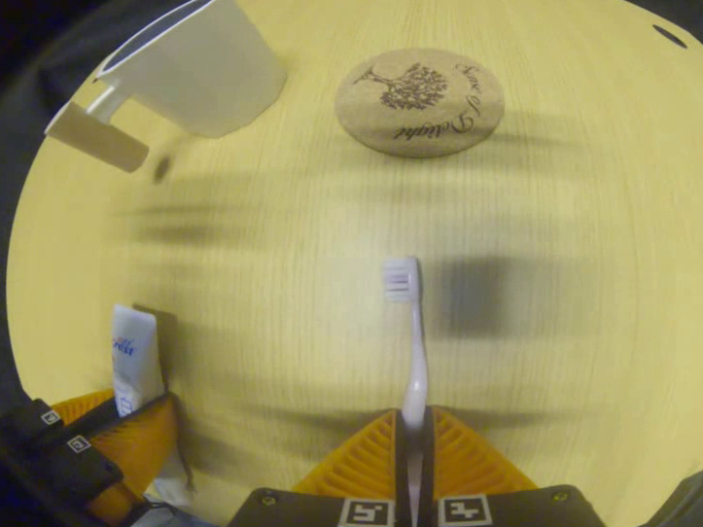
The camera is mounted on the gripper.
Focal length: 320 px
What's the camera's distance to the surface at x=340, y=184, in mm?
143
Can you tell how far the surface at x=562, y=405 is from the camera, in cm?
10.6
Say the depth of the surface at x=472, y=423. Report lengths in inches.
4.5
